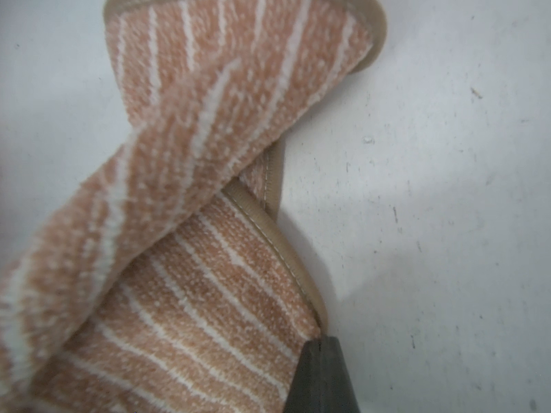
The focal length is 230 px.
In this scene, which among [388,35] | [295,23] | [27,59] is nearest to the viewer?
[295,23]

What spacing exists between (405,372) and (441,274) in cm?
4.0

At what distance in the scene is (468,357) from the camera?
8.0 centimetres

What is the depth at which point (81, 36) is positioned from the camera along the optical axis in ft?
0.512

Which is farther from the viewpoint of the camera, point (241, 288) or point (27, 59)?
point (27, 59)

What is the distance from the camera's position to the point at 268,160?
103 millimetres

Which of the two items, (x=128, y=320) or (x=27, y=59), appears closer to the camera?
(x=128, y=320)

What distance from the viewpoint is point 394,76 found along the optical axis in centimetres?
9.2

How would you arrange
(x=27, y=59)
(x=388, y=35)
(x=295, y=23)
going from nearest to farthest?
(x=295, y=23) → (x=388, y=35) → (x=27, y=59)

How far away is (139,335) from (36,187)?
0.131 meters

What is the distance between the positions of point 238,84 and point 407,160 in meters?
0.069

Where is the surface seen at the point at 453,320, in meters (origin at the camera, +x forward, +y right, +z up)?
(0.082, 0.069, -0.041)

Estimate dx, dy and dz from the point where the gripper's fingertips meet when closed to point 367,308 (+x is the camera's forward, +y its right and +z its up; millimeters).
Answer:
(0, 24, 14)

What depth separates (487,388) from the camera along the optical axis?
0.077 meters

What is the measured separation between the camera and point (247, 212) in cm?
10.0

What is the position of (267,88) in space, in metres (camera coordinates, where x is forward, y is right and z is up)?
(0.075, -0.002, 0.035)

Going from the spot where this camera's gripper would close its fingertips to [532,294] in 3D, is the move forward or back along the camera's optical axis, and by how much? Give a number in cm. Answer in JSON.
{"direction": "back", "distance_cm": 1.8}

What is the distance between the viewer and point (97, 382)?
3.88 inches

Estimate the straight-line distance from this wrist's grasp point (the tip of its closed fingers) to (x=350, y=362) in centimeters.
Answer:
1.9

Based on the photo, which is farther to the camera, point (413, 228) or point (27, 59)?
point (27, 59)

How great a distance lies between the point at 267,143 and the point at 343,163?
33mm

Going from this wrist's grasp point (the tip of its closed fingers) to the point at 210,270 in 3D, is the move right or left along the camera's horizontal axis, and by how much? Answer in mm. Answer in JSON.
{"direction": "left", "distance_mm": 41}

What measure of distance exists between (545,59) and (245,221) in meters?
0.126

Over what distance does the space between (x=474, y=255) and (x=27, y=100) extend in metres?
0.267

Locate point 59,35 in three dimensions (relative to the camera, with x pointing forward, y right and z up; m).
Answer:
(0.163, -0.134, 0.100)

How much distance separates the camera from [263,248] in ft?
0.326

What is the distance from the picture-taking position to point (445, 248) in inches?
3.31
